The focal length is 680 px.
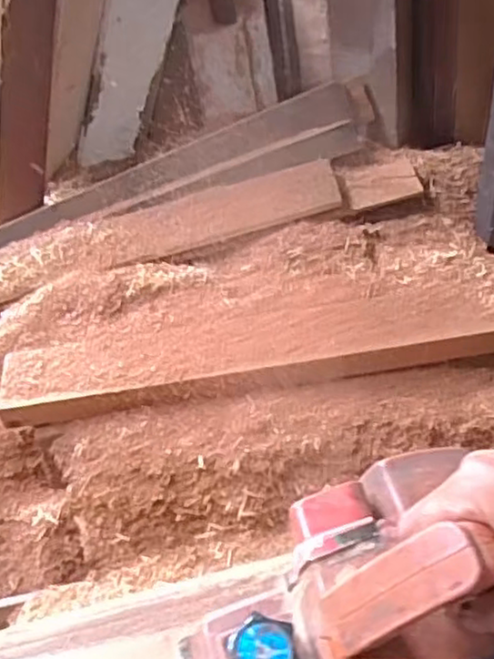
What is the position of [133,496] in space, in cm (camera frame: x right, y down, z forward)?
(-13.3, 19.6, 81.4)

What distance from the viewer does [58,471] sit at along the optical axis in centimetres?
85.6

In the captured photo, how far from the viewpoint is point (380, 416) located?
840 millimetres

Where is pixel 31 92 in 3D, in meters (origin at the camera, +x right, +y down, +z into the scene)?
(-0.339, -0.375, 1.085)

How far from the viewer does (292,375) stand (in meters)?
0.848

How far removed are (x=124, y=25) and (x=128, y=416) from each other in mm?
635

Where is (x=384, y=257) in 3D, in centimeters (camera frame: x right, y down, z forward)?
(20.8, -11.0, 101.2)

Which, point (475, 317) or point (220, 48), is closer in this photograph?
point (475, 317)

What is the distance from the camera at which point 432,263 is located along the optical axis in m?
0.982

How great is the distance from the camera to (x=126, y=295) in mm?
945

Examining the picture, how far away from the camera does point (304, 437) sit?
0.821 m

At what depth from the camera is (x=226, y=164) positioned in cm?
108.7

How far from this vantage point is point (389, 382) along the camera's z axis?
86.8 centimetres

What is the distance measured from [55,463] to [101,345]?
0.515 feet

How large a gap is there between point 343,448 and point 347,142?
1.746 feet

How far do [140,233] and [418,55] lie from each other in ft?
1.945

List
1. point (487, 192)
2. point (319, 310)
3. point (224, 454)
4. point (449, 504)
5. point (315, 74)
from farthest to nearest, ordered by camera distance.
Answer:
point (315, 74)
point (487, 192)
point (319, 310)
point (224, 454)
point (449, 504)

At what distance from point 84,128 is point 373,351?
64.5 centimetres

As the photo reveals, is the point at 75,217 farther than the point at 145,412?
Yes

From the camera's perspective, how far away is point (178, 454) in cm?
81.6

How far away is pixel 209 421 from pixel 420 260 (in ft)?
1.347

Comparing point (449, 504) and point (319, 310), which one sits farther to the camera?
point (319, 310)

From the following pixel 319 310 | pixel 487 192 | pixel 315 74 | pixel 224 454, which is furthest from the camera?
pixel 315 74
